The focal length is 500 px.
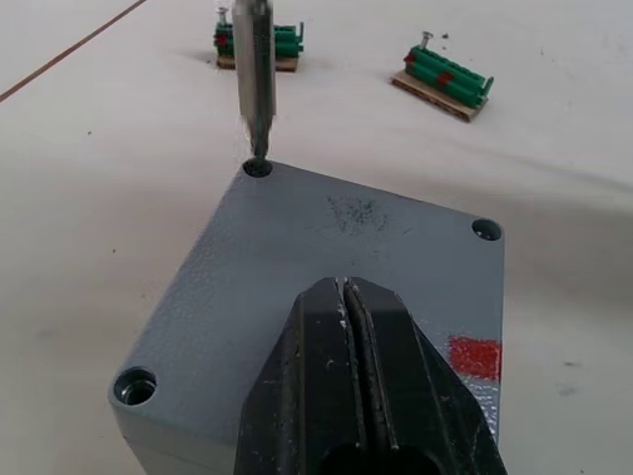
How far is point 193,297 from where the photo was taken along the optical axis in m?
0.104

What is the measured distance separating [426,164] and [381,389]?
0.184 m

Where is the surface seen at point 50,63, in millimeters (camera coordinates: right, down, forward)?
(-138, -90, 251)

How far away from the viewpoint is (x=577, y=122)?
0.277 m

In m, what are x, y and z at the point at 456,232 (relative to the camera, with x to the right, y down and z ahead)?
(0.036, -0.001, 0.127)

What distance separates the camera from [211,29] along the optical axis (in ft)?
0.960

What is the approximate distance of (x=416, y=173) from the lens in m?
0.229

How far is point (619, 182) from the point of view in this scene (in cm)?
24.6

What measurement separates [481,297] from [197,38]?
0.238 m

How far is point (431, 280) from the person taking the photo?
0.116 meters

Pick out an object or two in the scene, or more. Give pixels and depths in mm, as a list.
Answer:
- lid (331, 256): 116 mm

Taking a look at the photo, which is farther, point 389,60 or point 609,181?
point 389,60

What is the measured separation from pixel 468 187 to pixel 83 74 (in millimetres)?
198

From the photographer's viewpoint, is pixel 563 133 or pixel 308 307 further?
pixel 563 133

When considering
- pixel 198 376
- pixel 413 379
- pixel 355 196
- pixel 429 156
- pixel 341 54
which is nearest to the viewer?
pixel 413 379

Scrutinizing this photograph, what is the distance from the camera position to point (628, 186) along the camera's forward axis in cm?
24.5

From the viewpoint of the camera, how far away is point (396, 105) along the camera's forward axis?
0.264m

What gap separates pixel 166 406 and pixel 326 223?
0.058 m
